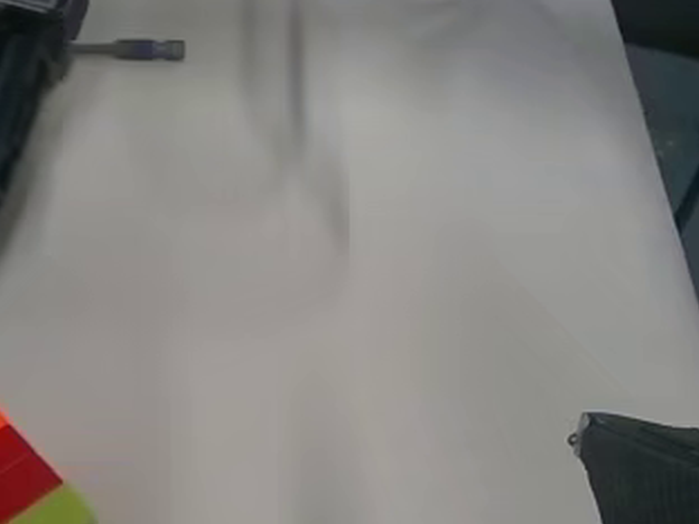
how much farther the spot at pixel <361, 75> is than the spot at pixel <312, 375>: 10.5 cm.
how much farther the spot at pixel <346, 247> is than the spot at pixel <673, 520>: 18.6 cm.
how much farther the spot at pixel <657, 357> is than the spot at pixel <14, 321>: 4.1 cm.
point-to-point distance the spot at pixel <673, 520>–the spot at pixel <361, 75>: 27.0 cm.
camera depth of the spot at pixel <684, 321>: 27.7 cm.
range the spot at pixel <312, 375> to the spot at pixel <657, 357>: 10.0 cm.
